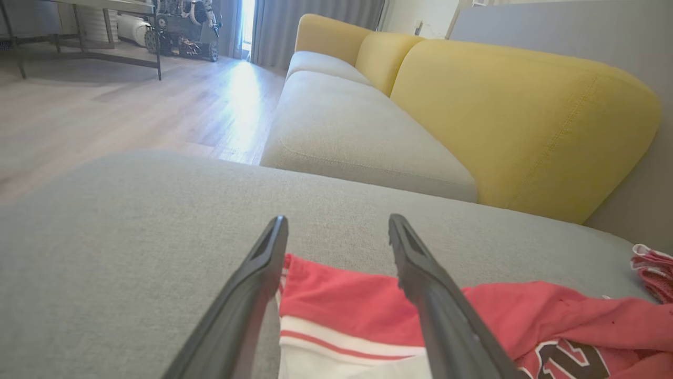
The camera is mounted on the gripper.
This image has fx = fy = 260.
how much farther pixel (203, 152) is than pixel (568, 61) ... 543 mm
the wooden floor located at (104, 106) / pixel (189, 125) distance ... 426 mm
real distance the yellow backrest located at (526, 116) to pixel (539, 352) ... 617 mm
the wooden floor located at (104, 106) range from camera ... 1252 mm
pixel (189, 125) compared to the yellow backrest located at (526, 116), nearer ... the yellow backrest located at (526, 116)
depth of pixel (419, 273) ... 78 mm
